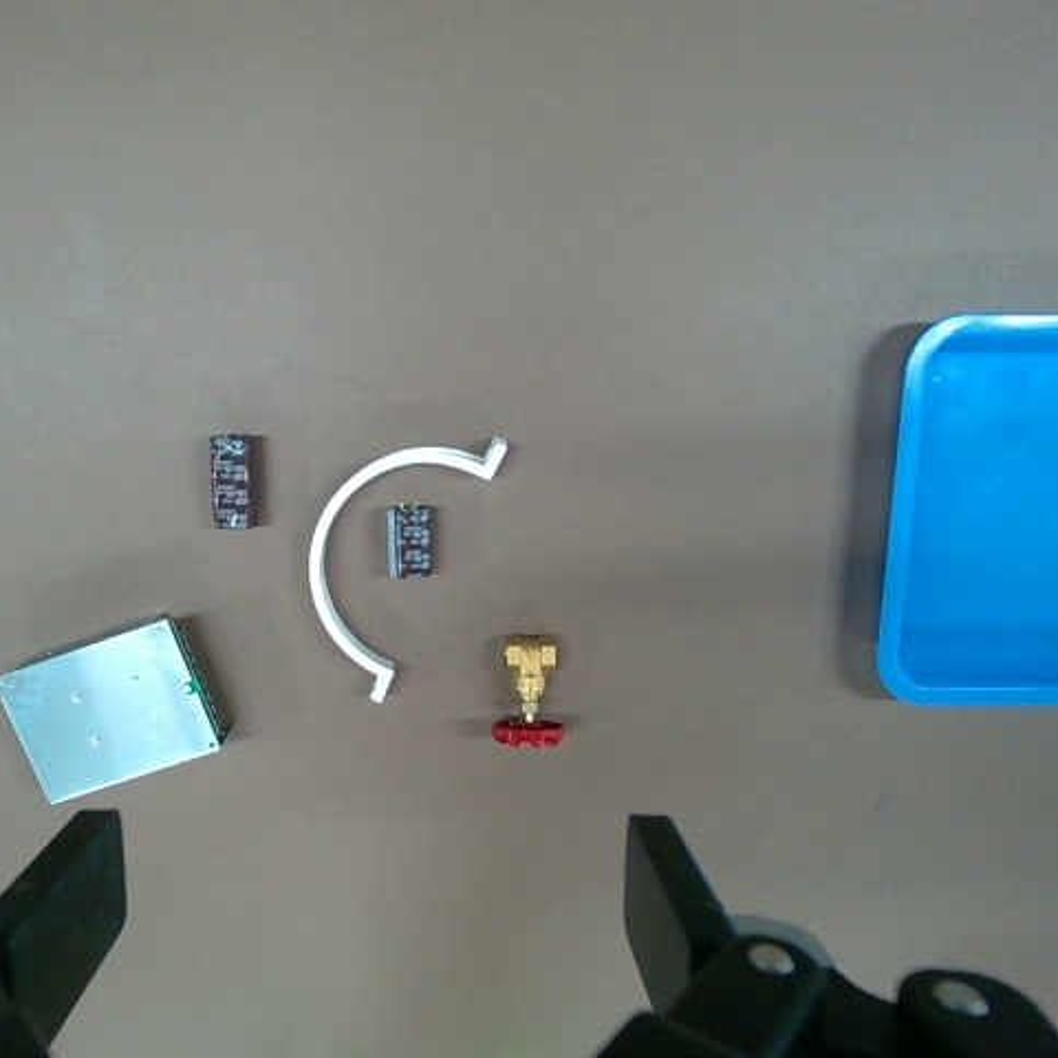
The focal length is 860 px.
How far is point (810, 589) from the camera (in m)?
0.600
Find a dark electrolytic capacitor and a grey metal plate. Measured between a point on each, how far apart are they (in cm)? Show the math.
Dark electrolytic capacitor: pixel (408, 523), depth ≈ 56.5 cm
Grey metal plate: pixel (109, 710), depth ≈ 57.7 cm
Gap in the image plane ≈ 24.0 cm
Depth gap = 57.7 - 56.5 = 1.2 cm
Straight-line distance = √(gap in the image plane² + depth gap²) = √(24.0² + 1.2²) = 24.0 cm
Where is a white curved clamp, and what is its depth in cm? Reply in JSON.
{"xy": [461, 461], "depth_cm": 56.1}
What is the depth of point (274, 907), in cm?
64.3
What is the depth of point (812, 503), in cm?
59.0
